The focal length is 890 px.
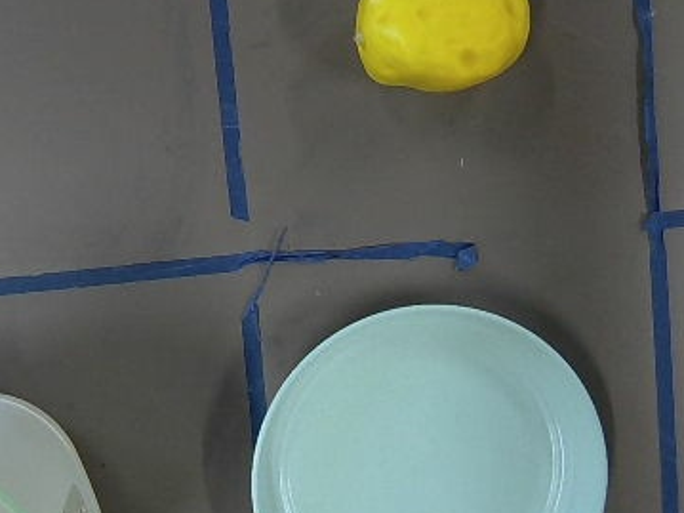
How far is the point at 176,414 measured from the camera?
19.92 inches

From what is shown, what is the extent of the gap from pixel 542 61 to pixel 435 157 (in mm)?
80

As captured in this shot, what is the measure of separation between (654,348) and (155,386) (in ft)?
0.953

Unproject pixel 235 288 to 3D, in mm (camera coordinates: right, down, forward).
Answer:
(-61, 19, 503)

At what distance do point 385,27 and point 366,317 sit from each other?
16.4cm

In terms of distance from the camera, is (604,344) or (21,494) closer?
(21,494)

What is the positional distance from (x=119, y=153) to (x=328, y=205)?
4.80 inches

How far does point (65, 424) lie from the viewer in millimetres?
498

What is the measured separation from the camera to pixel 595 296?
531 mm

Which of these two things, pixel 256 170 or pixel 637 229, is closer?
pixel 256 170

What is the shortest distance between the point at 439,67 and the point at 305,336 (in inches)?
6.60

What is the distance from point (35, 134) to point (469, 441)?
0.990 feet

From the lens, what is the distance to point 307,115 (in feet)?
1.635

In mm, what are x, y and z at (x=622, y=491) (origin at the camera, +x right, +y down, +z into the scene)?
(163, 138, 546)

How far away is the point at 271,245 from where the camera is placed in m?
0.503

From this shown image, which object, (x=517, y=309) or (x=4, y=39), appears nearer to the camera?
(x=4, y=39)

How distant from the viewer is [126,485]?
506 millimetres

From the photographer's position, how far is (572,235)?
20.70 inches

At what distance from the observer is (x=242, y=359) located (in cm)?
50.8

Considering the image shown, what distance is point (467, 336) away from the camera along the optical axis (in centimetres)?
50.8

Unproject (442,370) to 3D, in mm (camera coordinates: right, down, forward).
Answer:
(57, 65, 513)

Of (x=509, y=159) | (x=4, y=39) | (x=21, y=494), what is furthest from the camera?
(x=509, y=159)

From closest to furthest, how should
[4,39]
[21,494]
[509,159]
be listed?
[21,494], [4,39], [509,159]
